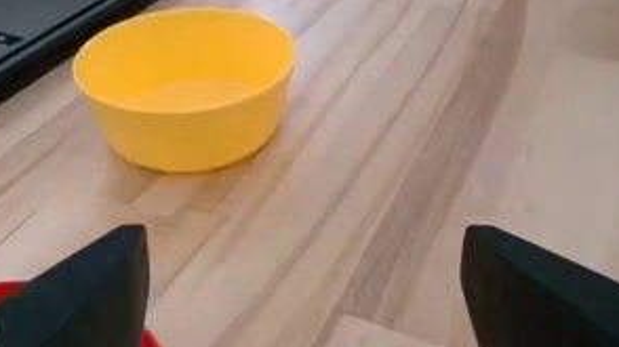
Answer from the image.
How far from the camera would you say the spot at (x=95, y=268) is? Roughly 8.6 centimeters.
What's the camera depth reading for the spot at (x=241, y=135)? Roughly 35.3 centimeters.
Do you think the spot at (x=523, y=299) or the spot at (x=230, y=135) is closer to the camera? The spot at (x=523, y=299).
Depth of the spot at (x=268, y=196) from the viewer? Roughly 34.2 centimeters.
